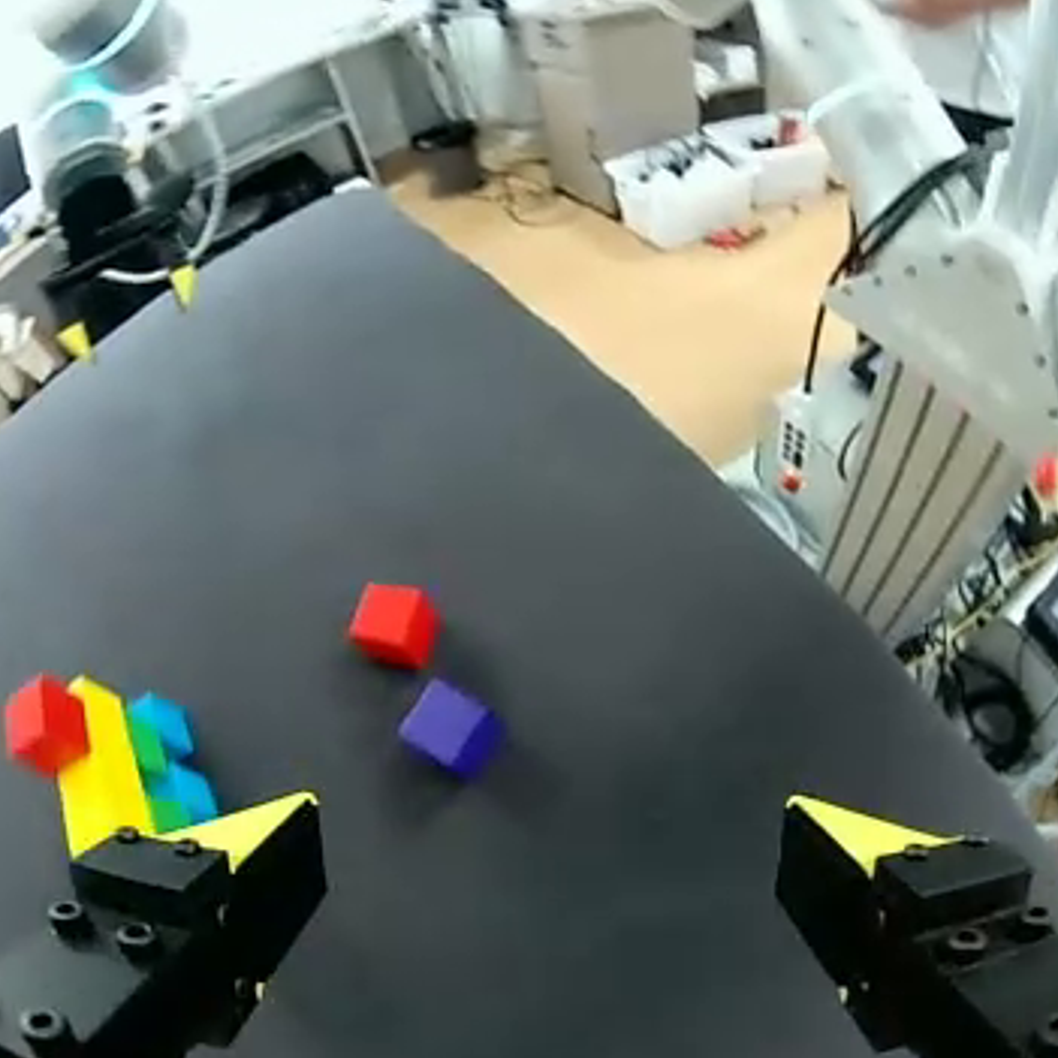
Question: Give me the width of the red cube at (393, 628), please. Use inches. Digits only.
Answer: 1.7

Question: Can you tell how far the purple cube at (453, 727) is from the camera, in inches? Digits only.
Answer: 10.4

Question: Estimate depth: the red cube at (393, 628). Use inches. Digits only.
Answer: 11.7

